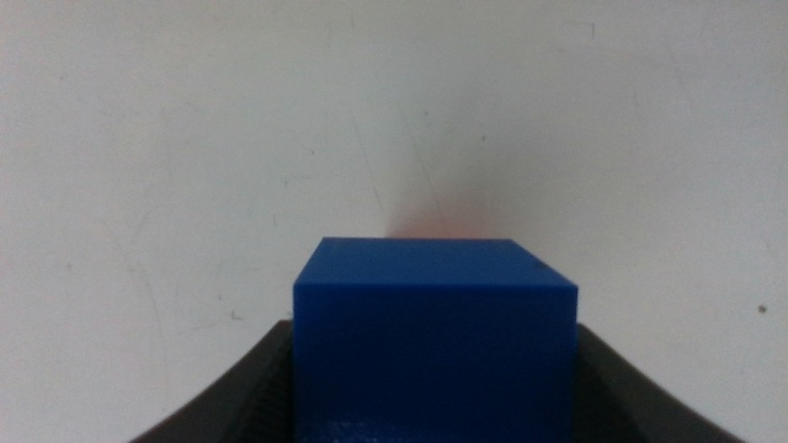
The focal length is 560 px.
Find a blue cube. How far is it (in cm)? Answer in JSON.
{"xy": [436, 319], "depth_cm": 11.8}
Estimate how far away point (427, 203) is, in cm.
26.9
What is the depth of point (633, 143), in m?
0.268
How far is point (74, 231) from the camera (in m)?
0.270
